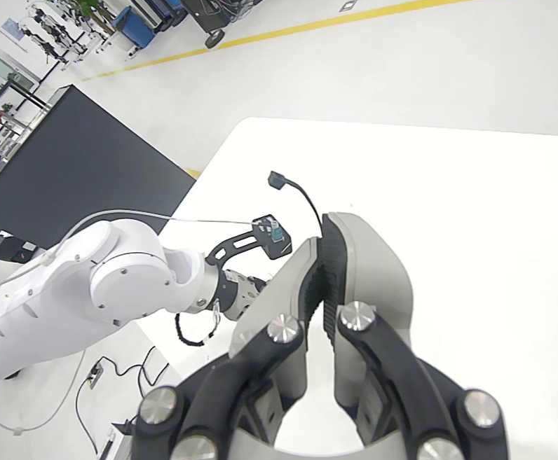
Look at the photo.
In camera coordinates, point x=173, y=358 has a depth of 65 centimetres.
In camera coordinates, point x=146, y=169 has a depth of 202 centimetres.
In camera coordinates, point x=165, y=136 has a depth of 351 centimetres.
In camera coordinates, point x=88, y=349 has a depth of 229 centimetres.
